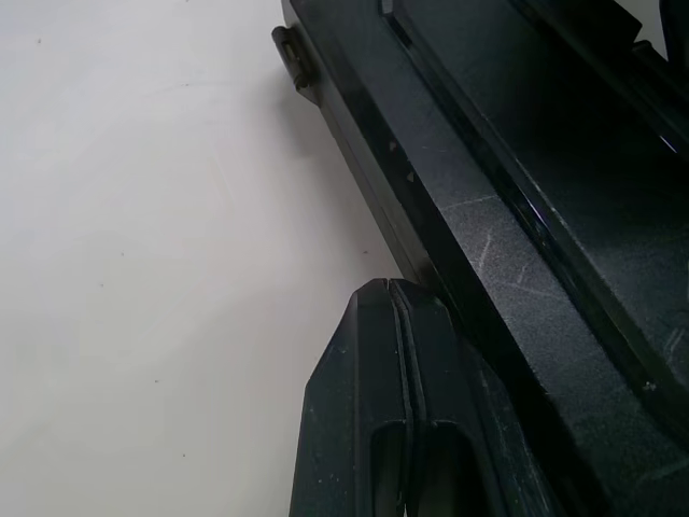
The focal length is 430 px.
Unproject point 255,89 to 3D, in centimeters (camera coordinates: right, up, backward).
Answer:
(-3.1, 5.9, -14.6)

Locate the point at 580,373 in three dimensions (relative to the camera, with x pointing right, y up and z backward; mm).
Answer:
(39, -19, -70)

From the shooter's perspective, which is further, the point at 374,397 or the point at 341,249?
the point at 341,249

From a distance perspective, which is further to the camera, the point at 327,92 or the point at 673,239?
the point at 327,92

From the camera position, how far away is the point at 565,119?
0.094 m

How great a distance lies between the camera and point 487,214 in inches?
3.28

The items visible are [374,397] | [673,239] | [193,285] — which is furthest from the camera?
[193,285]

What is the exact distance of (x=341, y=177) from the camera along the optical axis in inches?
5.08

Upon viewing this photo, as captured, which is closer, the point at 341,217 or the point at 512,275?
the point at 512,275

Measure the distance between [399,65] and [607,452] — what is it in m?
0.089

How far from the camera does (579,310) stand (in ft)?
0.244

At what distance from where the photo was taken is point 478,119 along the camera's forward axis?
9.3 cm

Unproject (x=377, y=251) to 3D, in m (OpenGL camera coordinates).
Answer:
(0.009, 0.003, -0.117)

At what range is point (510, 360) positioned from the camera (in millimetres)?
72

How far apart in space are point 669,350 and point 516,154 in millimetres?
46

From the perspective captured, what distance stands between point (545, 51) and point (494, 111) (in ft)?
0.083

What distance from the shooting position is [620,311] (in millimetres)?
75

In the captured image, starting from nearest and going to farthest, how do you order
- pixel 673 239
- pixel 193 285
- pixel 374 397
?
pixel 374 397, pixel 673 239, pixel 193 285

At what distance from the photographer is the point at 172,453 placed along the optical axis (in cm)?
9.7

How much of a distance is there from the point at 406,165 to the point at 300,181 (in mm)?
47

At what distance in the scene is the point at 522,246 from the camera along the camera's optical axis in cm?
8.0

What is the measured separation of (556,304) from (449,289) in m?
0.019
